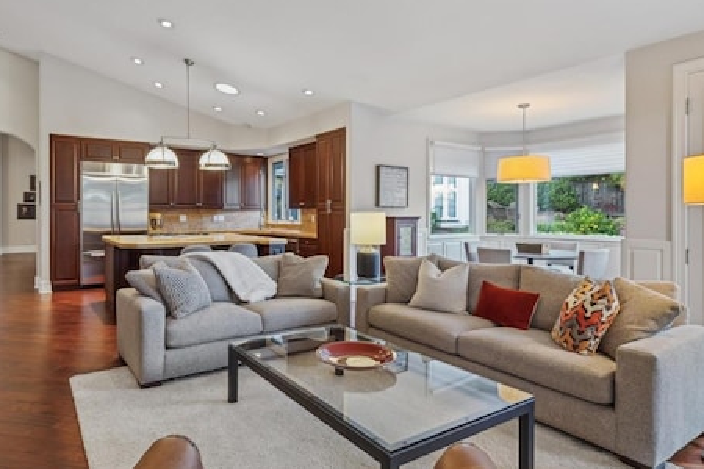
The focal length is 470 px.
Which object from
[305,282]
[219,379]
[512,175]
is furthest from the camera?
[512,175]

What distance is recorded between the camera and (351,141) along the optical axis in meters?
5.99

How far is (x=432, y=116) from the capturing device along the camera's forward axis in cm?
661

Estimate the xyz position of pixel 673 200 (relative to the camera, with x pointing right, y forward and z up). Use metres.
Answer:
(2.51, 3.92, 0.27)

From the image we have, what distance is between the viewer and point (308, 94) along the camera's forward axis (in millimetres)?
5981

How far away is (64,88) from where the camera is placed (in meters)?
6.55

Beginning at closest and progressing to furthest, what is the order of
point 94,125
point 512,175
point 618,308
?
point 618,308 → point 512,175 → point 94,125

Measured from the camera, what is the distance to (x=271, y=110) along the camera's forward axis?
6941 mm

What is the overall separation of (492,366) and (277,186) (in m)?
6.42

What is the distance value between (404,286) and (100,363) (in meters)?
2.52

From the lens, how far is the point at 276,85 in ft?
19.3

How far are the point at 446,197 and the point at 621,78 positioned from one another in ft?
10.4

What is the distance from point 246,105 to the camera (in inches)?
273

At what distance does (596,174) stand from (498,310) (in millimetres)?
4636

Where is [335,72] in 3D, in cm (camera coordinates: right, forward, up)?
(-20, 518, 182)

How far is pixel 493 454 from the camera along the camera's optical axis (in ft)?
7.86

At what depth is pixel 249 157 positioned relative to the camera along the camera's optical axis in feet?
28.5

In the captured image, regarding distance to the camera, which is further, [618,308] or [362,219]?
[362,219]

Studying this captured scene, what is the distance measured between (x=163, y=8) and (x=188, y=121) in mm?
3266

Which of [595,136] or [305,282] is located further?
[595,136]

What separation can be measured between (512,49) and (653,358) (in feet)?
9.74

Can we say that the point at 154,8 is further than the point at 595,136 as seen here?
No

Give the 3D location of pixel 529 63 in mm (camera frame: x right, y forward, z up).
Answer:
(1637, 4491, 1606)
